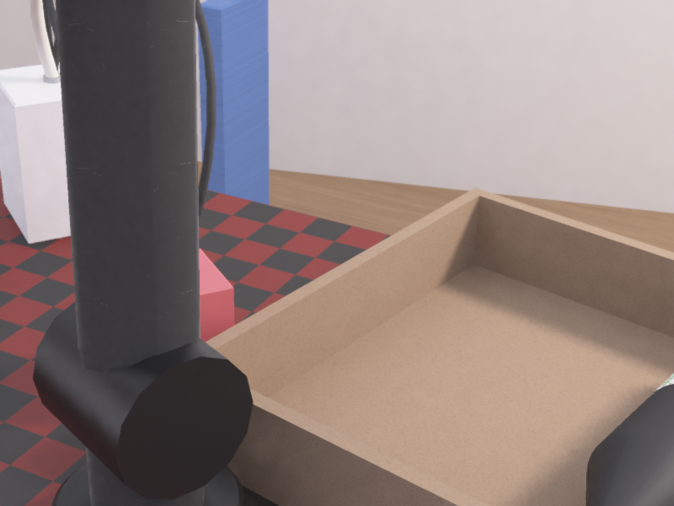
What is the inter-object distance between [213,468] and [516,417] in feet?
0.954

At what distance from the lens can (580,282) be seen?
1.139 metres

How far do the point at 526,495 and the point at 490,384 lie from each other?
141mm

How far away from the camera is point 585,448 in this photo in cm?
95.3

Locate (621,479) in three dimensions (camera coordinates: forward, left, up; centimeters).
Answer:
(79.9, -17.9, -14.2)

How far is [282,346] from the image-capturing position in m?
0.998

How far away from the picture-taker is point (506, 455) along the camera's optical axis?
94.3cm

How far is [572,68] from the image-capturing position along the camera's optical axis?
322.5 cm

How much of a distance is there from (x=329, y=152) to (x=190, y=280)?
2.746 m

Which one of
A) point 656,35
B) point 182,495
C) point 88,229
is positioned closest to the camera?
point 88,229

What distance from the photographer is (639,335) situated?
110.0cm

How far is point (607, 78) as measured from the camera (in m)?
3.217

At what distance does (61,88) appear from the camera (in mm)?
700

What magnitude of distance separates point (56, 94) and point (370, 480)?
1.814 ft

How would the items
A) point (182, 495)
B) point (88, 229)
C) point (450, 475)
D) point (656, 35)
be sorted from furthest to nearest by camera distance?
1. point (656, 35)
2. point (450, 475)
3. point (182, 495)
4. point (88, 229)

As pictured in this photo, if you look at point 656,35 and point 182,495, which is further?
point 656,35

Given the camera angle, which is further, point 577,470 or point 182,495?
point 577,470

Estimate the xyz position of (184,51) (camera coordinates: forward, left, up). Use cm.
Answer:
(68.4, 8.2, 10.8)

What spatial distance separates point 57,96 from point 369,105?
88.39 inches

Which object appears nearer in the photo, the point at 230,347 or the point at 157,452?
the point at 157,452

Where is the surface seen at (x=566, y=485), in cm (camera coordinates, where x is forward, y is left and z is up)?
(91.3, -16.5, -16.7)

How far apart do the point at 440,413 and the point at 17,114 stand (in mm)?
488

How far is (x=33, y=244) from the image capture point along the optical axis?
123.5 cm
